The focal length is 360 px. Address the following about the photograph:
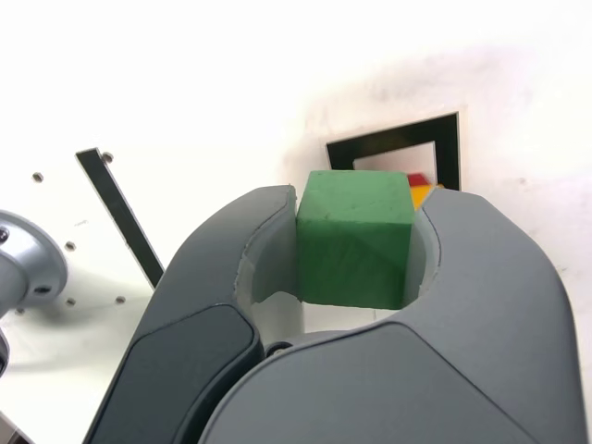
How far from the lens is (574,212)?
0.296 meters

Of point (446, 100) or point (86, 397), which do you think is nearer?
point (446, 100)

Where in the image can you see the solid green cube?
(356, 240)

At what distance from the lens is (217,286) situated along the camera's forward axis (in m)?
0.082

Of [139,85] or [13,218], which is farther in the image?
[13,218]

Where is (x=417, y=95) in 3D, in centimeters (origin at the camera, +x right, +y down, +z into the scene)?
(8.8, -8.9, 25.3)

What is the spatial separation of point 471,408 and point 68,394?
51.9 centimetres

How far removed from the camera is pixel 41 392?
43.4 centimetres

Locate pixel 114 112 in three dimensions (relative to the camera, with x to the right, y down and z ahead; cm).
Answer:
(-13.1, -8.1, 26.3)

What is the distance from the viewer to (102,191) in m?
0.295

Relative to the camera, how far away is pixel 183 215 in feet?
1.002

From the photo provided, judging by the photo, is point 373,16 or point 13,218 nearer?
point 373,16

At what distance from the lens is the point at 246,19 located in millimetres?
232

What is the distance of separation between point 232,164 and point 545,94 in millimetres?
231

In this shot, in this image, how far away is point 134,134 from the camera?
0.271 metres

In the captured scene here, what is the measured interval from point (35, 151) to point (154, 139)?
9.7 cm

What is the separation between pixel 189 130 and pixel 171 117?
16mm

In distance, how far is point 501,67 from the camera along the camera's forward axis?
0.243 m
